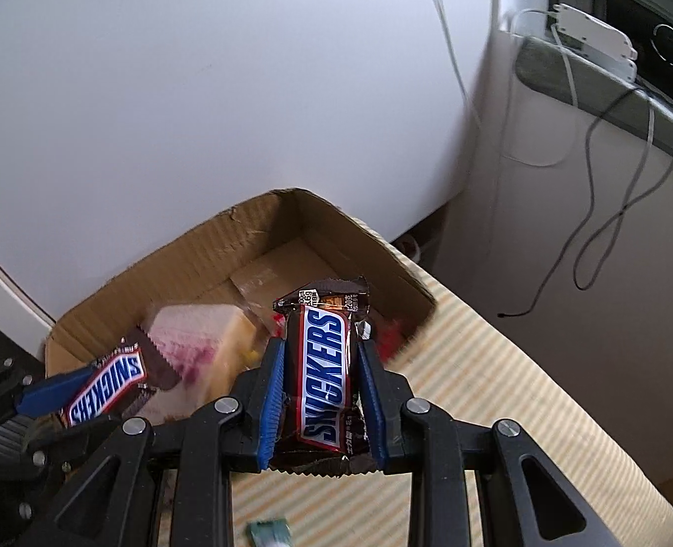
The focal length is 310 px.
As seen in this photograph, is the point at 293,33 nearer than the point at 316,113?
Yes

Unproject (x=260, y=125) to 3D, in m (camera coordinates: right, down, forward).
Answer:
(-0.058, -0.116, 0.215)

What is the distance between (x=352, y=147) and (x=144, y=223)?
0.210 metres

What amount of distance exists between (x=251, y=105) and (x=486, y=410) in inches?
11.03

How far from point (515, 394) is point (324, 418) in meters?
0.172

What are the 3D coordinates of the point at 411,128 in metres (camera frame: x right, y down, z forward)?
(0.094, -0.176, 0.337)

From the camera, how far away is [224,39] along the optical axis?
0.491ft

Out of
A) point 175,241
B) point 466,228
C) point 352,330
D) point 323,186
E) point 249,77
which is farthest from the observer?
point 466,228

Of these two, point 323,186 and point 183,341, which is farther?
point 323,186

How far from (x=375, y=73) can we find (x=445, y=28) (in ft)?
0.436

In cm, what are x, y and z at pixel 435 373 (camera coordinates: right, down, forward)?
(7.3, 7.2, 20.7)

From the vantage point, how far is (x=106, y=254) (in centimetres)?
18.4

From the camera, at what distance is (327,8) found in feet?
0.574

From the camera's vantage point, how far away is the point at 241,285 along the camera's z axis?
0.839ft

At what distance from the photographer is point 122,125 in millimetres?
142

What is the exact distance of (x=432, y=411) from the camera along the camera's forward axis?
7.5 cm

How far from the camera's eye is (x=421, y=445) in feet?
0.215

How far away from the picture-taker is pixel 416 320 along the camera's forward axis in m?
0.193

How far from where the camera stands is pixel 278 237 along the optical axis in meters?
0.276

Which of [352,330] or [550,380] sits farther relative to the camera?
[550,380]

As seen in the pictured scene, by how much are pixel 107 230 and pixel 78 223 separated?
25mm

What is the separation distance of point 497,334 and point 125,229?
0.299 metres

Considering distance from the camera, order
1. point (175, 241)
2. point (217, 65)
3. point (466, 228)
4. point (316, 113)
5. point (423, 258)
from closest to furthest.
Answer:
point (217, 65), point (175, 241), point (316, 113), point (466, 228), point (423, 258)
